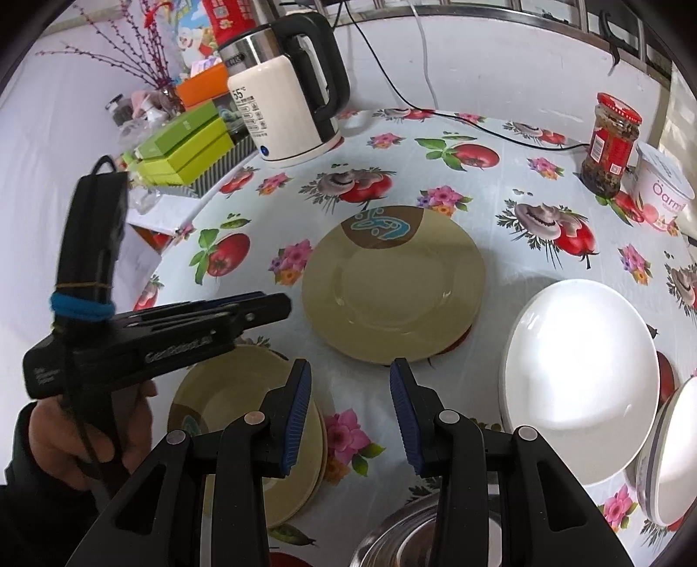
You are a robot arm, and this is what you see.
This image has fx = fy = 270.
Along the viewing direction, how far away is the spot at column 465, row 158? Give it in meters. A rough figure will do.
0.30 m
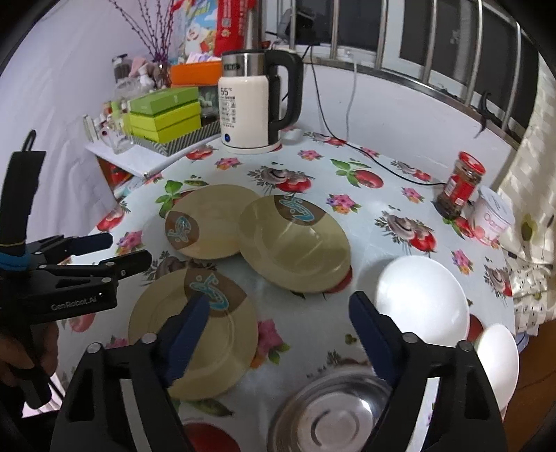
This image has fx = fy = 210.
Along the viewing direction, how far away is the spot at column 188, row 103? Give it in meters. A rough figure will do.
0.46 m
